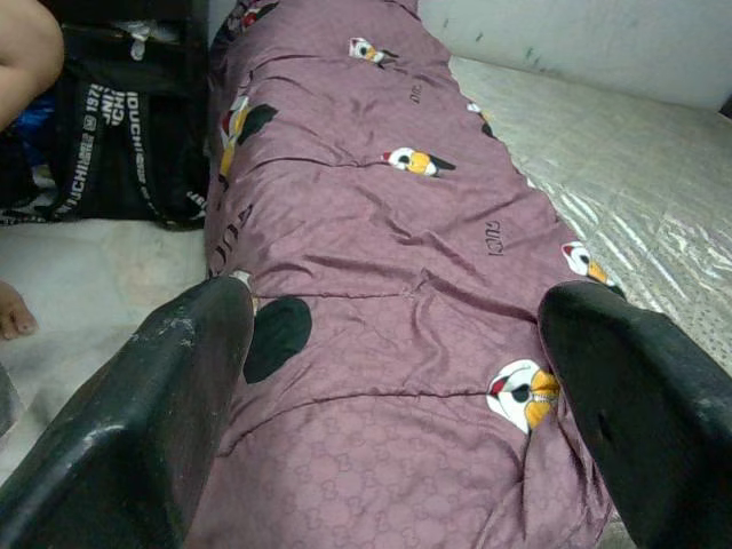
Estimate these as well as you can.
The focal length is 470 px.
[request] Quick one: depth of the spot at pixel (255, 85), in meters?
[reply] About 0.919 m from the camera.
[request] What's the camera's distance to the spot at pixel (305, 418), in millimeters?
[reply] The depth is 416 mm.
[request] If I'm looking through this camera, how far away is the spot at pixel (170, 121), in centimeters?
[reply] That's 102.2 cm.
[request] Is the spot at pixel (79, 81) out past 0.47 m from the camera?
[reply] Yes.
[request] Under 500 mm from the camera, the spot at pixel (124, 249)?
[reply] No.
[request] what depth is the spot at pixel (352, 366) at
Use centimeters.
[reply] Around 45.8 cm.
